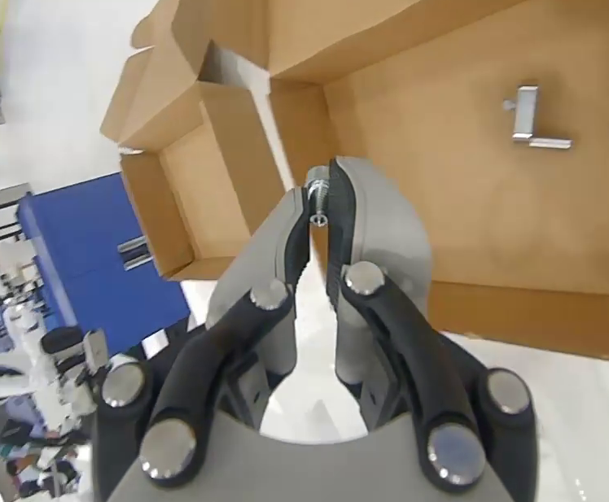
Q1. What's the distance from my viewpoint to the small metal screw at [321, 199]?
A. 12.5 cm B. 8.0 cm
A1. A

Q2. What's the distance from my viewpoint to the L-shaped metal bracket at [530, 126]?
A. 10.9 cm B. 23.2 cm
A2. B

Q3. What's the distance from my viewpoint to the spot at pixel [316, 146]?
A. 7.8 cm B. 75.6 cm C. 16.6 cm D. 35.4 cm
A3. D

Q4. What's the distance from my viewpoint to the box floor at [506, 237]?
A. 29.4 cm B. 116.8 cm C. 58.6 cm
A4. A

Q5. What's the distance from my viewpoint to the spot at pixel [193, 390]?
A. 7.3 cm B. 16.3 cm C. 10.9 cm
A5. A

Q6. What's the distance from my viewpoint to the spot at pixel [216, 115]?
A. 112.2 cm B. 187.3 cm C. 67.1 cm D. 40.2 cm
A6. D

